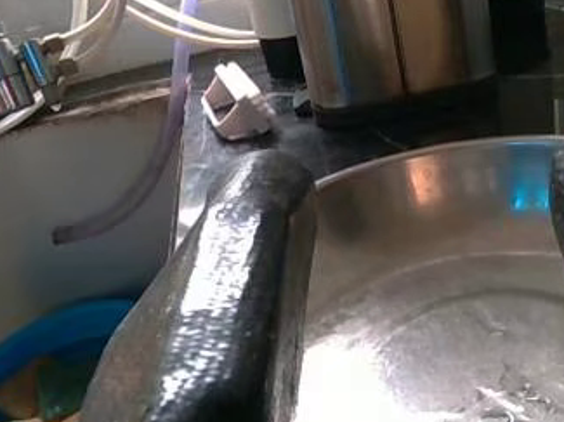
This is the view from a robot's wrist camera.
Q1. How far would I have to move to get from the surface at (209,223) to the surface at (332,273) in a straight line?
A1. Around 15.6 centimetres.

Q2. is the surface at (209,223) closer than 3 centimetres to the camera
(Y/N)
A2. N

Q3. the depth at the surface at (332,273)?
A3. It's about 22.7 centimetres away.

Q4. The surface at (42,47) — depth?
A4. It's 39.0 centimetres away.

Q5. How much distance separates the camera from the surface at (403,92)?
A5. Close to 34.8 centimetres.

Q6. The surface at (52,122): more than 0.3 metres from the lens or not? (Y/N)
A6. Y

